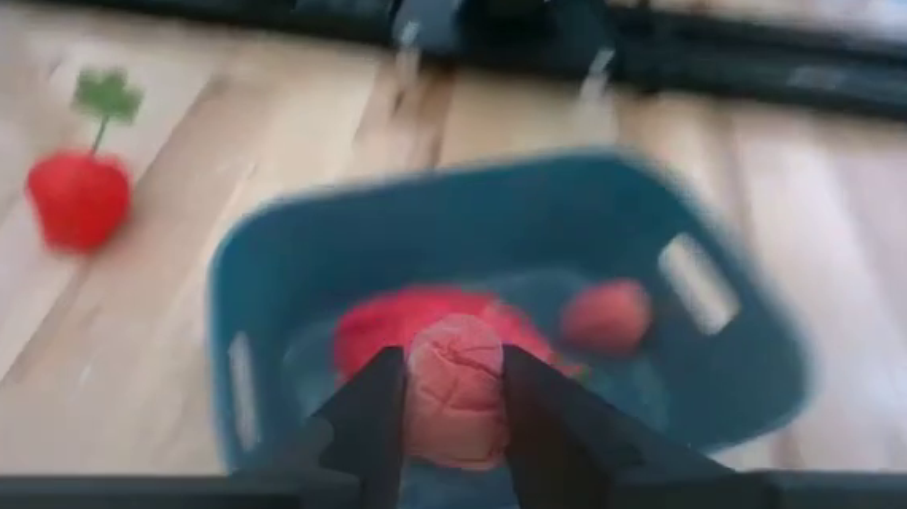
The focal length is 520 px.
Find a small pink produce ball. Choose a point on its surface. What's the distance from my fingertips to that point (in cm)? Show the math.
Where the fingertips would meet: pixel (456, 362), depth ≈ 10.9 cm
Small pink produce ball: pixel (607, 315), depth ≈ 18.9 cm
Ahead = object depth − fingertip depth = 18.9 − 10.9 = 8.0 cm
Right of the fingertips ≈ 6.3 cm
Down from the fingertips ≈ -0.3 cm
Total distance = √(ahead² + right² + down²) = √(8.0² + 6.3² + (-0.3)²) = 10.2 cm
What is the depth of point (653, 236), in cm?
18.6
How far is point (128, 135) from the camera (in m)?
0.26
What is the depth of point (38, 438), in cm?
17.3
